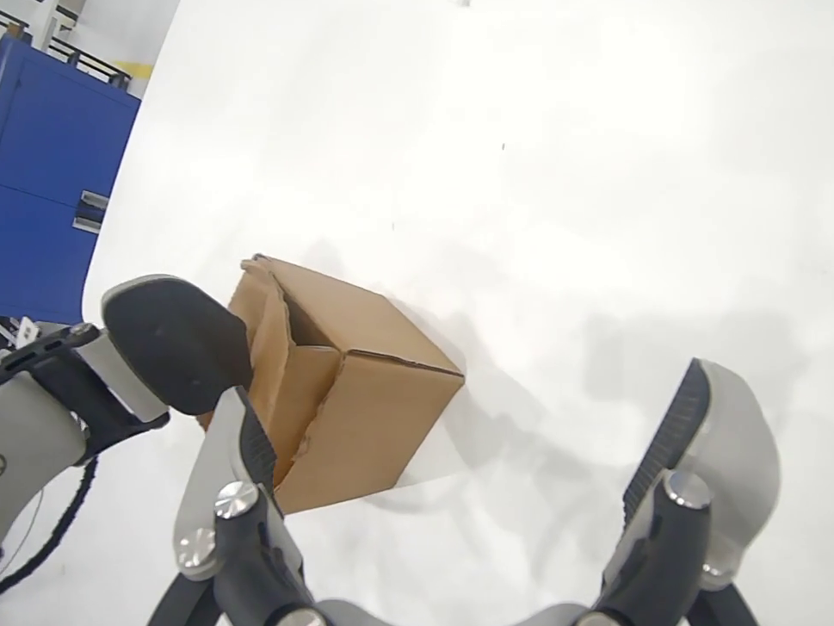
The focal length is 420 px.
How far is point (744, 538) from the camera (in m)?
0.073
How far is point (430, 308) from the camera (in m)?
0.220
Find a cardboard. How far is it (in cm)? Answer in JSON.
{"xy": [349, 387], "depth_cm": 15.8}
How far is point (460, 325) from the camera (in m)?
0.209
